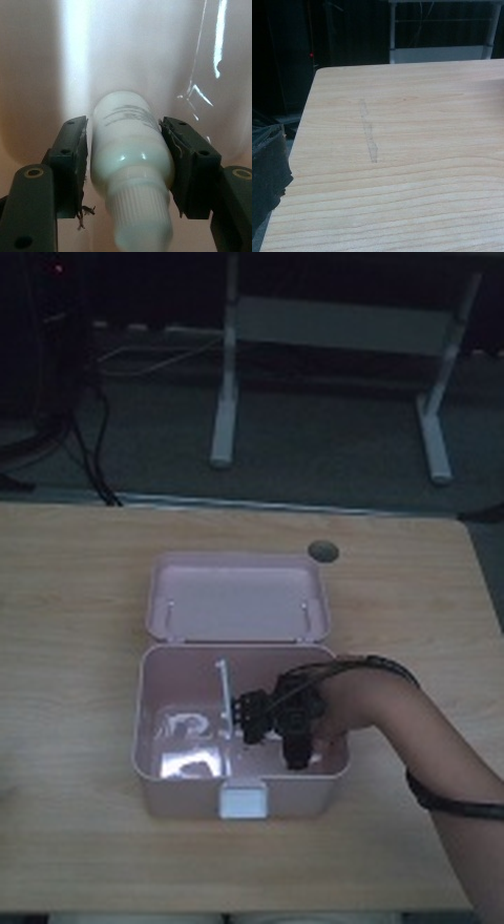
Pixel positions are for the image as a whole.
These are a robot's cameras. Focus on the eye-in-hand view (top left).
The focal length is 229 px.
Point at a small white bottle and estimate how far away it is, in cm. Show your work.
Location: (132, 158)
Edge pixels: (90, 171), (173, 171)
Apparent size = 173 - 90 = 83 px
True size ≈ 2.8 cm
Distance = focal length · true size / apparent size = 229 · 2.8 / 83 = 7.7 cm
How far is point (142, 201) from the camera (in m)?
0.06
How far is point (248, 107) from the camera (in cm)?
12.2
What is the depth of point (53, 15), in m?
0.10
